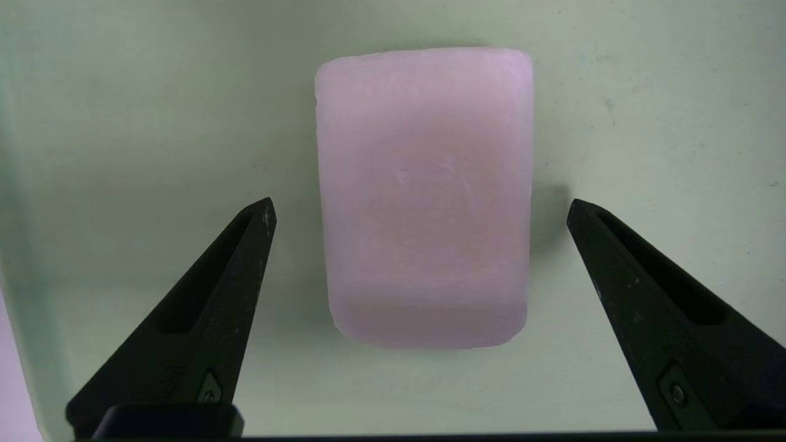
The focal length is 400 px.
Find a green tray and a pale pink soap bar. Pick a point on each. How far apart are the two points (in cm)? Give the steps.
Green tray: pixel (123, 123), depth ≈ 14.0 cm
Pale pink soap bar: pixel (424, 196), depth ≈ 10.9 cm
Difference in the image plane ≈ 10.8 cm
Depth difference = 14.0 − 10.9 = 3.1 cm
Straight-line distance = √(difference in the image plane² + depth difference²) = √(10.8² + 3.1²) = 11.2 cm
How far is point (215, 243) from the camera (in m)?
0.097
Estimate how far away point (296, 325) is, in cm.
15.0
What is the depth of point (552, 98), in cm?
12.8
